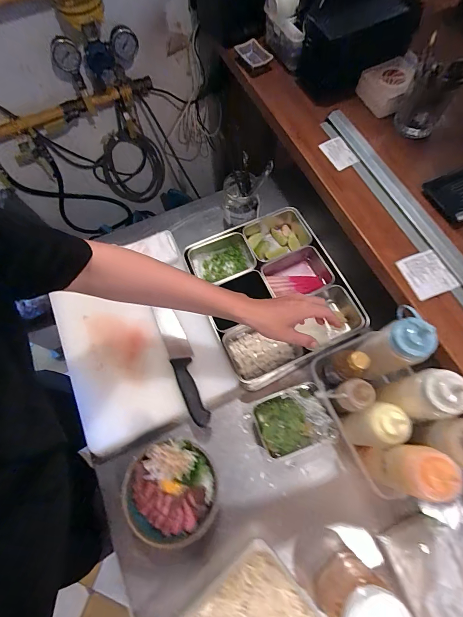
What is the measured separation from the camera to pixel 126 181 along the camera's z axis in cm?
128.8

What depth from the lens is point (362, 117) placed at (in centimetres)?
72.0

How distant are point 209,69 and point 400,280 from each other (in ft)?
2.92

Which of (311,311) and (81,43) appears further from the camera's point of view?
(81,43)

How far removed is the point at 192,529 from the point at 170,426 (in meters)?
0.18

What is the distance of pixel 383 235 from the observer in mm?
603

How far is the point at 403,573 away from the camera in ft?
1.67

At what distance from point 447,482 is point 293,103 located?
80.0cm

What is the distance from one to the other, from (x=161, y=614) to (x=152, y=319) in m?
0.52

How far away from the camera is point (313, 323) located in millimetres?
677

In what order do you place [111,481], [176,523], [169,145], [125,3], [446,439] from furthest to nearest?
[169,145] → [125,3] → [111,481] → [176,523] → [446,439]

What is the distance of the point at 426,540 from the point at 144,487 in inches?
18.18

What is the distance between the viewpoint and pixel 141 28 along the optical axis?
919mm

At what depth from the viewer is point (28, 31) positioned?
76.9 centimetres

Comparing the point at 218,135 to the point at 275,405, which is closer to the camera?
the point at 275,405

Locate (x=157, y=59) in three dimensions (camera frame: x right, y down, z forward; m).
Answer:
(-0.232, -0.777, 0.993)

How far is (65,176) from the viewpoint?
3.834 ft

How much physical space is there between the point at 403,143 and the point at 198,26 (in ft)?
2.19

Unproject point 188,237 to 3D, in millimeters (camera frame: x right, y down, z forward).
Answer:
(-114, -187, 837)

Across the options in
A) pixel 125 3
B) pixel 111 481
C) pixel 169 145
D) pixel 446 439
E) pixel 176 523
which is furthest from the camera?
pixel 169 145

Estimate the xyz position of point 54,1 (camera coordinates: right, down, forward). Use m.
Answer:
(-0.403, -0.699, 0.723)

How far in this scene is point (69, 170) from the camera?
45.44 inches

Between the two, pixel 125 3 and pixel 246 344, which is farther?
pixel 125 3
